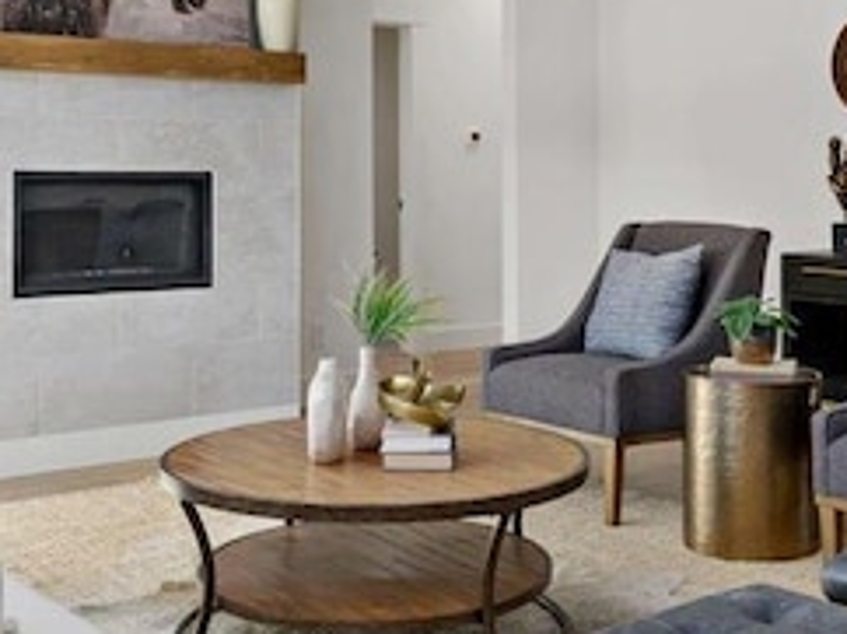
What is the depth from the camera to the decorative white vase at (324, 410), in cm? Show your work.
Opposite edges: (324, 357), (328, 465)
Actual size across the view ~ 24.5 cm
Size in the image = sqrt((328 - 324)**2 + (465 - 357)**2) = 108 px
Focal length ~ 1320 px
Depth = focal length * actual size / size in the image = 1320 * 24.5 / 108 = 299.4 cm
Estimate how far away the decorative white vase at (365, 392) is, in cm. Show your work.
Opposite edges: (366, 344), (365, 451)
Actual size across the view ~ 25.3 cm
Size in the image = sqrt((366 - 365)**2 + (451 - 344)**2) = 107 px
Depth = focal length * actual size / size in the image = 1320 * 25.3 / 107 = 312.1 cm
